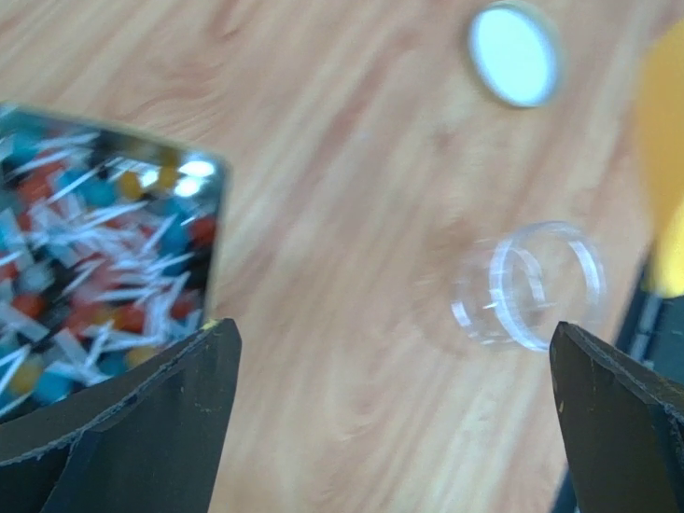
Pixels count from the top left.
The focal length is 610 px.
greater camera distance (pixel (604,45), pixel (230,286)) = Pixel (604,45)
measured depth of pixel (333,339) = 37cm
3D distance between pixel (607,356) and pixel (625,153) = 44cm
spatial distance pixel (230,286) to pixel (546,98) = 29cm
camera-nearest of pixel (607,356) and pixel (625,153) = Pixel (607,356)
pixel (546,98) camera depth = 46cm
